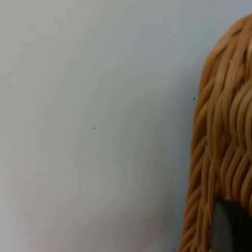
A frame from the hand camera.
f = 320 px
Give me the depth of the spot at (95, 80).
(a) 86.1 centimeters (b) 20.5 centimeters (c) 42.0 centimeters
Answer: b
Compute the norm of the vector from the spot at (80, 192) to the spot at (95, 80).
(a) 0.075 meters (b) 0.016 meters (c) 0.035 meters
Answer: a
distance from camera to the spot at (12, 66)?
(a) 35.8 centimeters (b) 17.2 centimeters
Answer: b
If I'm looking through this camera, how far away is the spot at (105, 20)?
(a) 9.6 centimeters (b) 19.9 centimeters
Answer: b
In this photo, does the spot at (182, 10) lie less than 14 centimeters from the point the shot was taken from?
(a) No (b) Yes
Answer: a
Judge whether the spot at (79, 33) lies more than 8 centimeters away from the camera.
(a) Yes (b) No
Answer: a
